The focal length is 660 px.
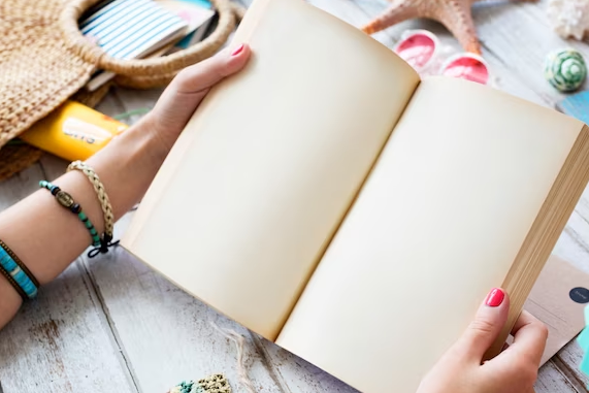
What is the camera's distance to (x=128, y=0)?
2.99 ft

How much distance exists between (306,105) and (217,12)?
388 millimetres

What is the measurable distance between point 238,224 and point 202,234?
0.04m

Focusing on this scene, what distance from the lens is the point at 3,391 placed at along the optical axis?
618mm

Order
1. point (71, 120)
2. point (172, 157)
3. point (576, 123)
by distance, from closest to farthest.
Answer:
point (576, 123) < point (172, 157) < point (71, 120)

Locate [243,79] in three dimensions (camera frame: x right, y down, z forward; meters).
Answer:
(-0.05, -0.11, 0.64)

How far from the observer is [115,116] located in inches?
33.7

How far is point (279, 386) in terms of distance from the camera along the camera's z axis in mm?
615

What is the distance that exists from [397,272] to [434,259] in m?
0.03

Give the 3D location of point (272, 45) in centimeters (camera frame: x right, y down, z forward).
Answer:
(-2, -15, 64)

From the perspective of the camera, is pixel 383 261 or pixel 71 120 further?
pixel 71 120

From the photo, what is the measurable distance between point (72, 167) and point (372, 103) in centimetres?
33

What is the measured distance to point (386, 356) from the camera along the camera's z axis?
1.78ft

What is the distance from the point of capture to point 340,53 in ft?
2.03

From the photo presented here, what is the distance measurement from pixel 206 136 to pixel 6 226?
22 centimetres

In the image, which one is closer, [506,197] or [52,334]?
[506,197]

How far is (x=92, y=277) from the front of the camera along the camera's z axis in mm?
697

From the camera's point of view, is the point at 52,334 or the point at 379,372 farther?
the point at 52,334

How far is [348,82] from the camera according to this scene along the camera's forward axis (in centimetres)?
62

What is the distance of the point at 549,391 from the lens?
609mm

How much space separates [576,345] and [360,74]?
33 centimetres

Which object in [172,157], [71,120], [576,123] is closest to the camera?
[576,123]

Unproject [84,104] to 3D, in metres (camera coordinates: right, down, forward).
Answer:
(-0.27, -0.12, 0.84)
